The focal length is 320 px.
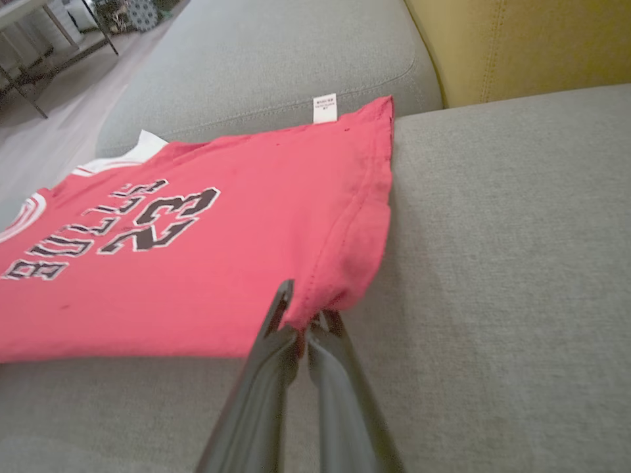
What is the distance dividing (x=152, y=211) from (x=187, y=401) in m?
0.172

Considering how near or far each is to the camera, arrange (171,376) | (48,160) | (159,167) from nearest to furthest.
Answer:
(171,376), (159,167), (48,160)

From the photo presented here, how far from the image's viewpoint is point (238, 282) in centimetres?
17.9

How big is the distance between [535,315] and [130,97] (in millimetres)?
657

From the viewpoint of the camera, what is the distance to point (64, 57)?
2.450m

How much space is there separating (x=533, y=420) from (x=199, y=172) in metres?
0.312

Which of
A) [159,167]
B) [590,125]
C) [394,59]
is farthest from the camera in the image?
[394,59]

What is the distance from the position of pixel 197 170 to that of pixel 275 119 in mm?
186

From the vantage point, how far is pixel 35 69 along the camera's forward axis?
2318 mm

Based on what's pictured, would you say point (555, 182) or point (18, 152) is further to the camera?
point (18, 152)

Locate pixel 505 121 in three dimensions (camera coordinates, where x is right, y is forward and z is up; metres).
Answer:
(0.159, 0.285, 0.096)

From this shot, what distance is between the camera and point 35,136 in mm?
1595

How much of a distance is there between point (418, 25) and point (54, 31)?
10.831 feet

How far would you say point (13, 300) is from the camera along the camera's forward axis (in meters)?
0.205

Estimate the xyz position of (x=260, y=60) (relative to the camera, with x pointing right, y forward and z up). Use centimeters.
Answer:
(-8.5, 51.8, 27.2)

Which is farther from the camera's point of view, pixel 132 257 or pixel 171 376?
pixel 132 257

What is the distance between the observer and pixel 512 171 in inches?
9.37

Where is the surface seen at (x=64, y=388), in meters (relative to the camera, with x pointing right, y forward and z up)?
(-0.164, 0.194, -0.099)

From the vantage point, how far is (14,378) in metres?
0.208

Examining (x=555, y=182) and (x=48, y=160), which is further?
(x=48, y=160)

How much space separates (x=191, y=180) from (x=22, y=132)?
2.087m

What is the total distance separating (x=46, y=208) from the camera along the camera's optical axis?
0.332 meters

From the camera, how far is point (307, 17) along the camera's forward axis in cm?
58.4
